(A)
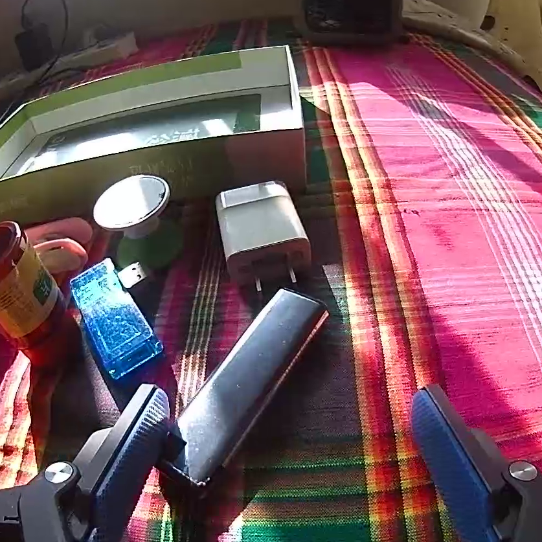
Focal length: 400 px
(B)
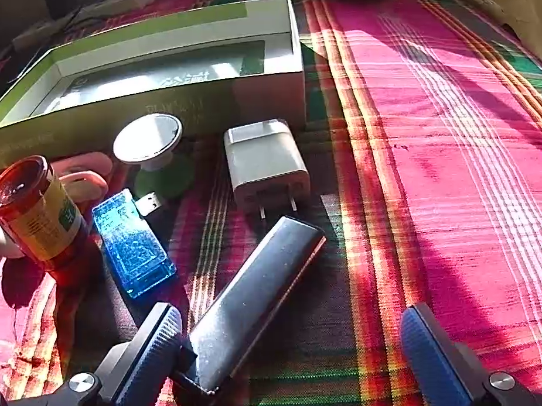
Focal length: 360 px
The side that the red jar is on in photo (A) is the left.
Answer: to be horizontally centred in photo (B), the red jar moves right.
